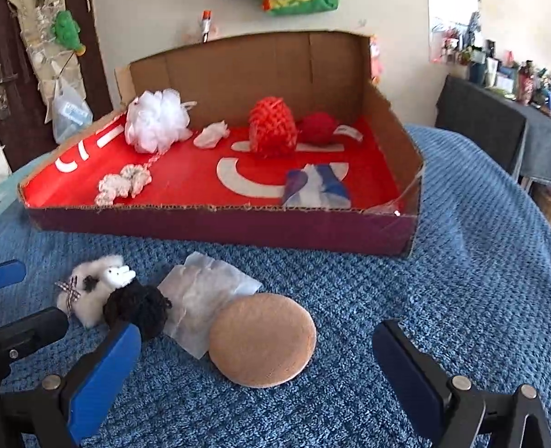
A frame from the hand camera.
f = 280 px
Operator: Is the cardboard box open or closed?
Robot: The cardboard box is open.
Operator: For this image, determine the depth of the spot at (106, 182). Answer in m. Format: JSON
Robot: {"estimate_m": 0.228}
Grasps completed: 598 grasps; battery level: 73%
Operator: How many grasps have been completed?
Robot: 598 grasps
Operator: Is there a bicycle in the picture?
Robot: No, there isn't.
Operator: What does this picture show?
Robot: A gripper reaches over a textured blue cover holding a round tan pad, a crumpled clear plastic wrapper and small fuzzy items, with an open cardboard box of soft objects behind them.
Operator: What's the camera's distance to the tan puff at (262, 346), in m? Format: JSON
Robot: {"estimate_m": 0.126}
